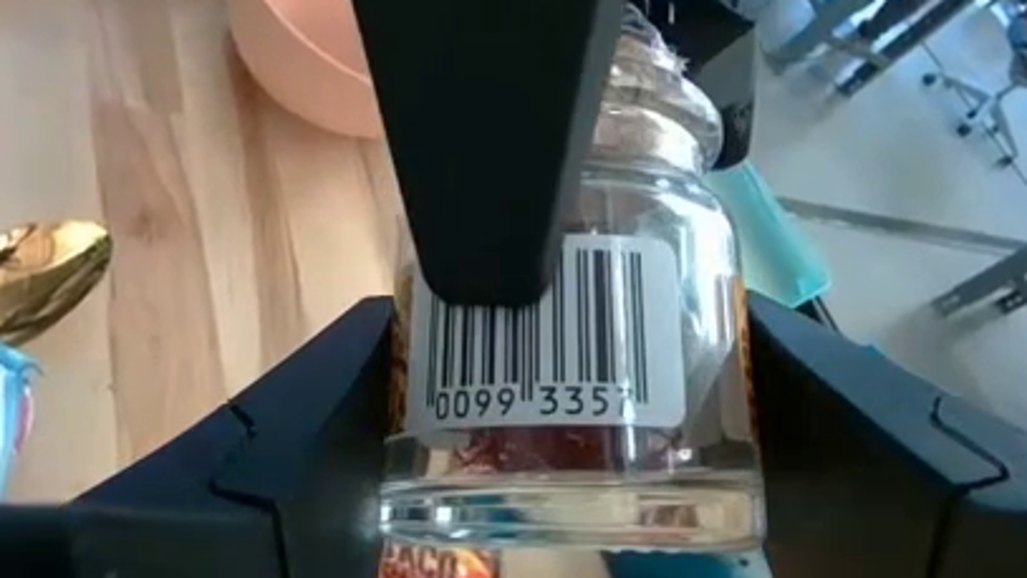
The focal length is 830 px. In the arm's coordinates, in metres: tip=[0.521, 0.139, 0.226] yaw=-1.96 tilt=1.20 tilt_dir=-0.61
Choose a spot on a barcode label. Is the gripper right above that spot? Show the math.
Barcode label: at (538, 344)
Going straight down, the gripper lands at: (576, 336)
Gap right in the image ≈ -0.017 m
Gap up in the image ≈ -0.018 m
Image right, in the arm's axes = (cos(yaw), sin(yaw)) = (cos(-1.96), sin(-1.96)) = (-0.379, -0.925)
Image up, in the arm's axes = (-sin(yaw), cos(yaw)) = (0.925, -0.379)
Move = gap right × image right + gap up × image up = -0.017 × (-0.379, -0.925) + (-0.018) × (0.925, -0.379) = (-0.010, 0.023) m
New position = tip + move = (0.521, 0.139) + (-0.010, 0.023) = (0.511, 0.162) m
Length of the move = √((-0.010)² + 0.023²) = 0.025 m
Lined up (within 0.02 m)? 0.025 ≥ 0.02, so no
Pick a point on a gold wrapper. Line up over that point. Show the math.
Gold wrapper: at (23, 278)
Going straight down, the gripper lands at: (576, 336)
Gap right in the image ≈ -0.088 m
Gap up in the image ≈ 0.116 m
Image right, in the arm's axes = (cos(yaw), sin(yaw)) = (cos(-1.96), sin(-1.96)) = (-0.379, -0.925)
Image up, in the arm's axes = (-sin(yaw), cos(yaw)) = (0.925, -0.379)
Move = gap right × image right + gap up × image up = -0.088 × (-0.379, -0.925) + 0.116 × (0.925, -0.379) = (0.141, 0.037) m
New position = tip + move = (0.521, 0.139) + (0.141, 0.037) = (0.662, 0.176) m
Length of the move = √(0.141² + 0.037²) = 0.146 m
Already lined up (within 0.02 m)? 0.146 ≥ 0.02, so no
